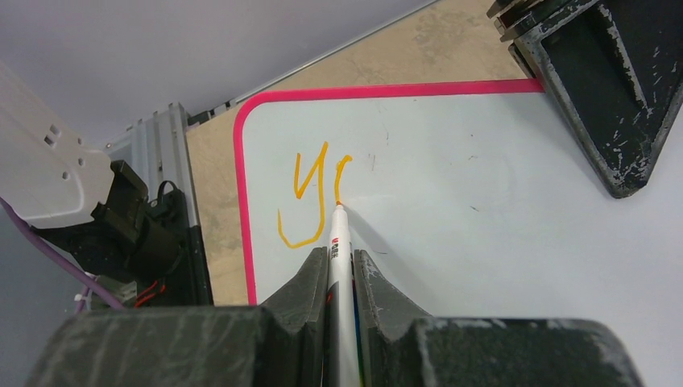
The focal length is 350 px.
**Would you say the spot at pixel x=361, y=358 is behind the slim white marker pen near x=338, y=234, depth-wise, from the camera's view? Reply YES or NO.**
NO.

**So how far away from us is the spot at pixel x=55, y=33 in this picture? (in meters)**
Maybe 0.452 m.

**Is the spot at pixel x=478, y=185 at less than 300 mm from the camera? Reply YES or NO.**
YES.

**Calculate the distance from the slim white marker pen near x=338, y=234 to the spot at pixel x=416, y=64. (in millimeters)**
Looks like 410 mm.

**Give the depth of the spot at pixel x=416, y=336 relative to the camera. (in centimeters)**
Its depth is about 4.0 cm.

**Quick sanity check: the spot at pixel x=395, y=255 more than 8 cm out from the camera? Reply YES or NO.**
YES.

